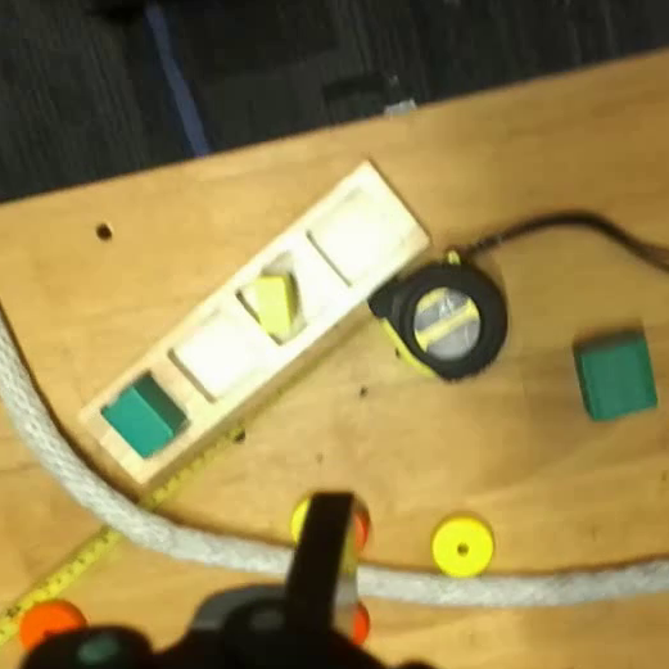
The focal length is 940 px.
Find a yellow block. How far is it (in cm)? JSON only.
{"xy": [276, 307], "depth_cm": 50.8}
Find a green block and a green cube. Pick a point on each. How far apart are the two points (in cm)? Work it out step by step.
Green block: pixel (145, 416), depth ~ 51.2 cm
Green cube: pixel (615, 375), depth ~ 51.8 cm
Difference across the image ~ 25.8 cm
Depth difference = 51.8 - 51.2 = 0.6 cm
Total distance = sqrt(difference across the image**2 + depth difference**2) = sqrt(25.8**2 + 0.6**2) = 25.8 cm
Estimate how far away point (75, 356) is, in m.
0.535
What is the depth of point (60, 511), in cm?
55.5
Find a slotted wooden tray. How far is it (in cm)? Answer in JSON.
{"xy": [313, 270], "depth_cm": 52.1}
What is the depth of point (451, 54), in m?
1.356
